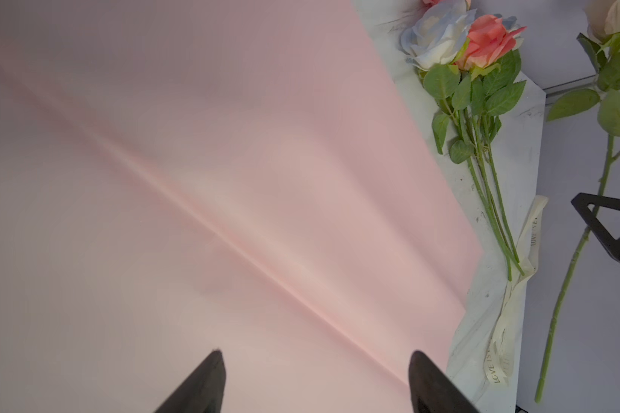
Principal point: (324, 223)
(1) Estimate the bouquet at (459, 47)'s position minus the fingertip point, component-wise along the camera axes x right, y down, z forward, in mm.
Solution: [154, -230, 186]
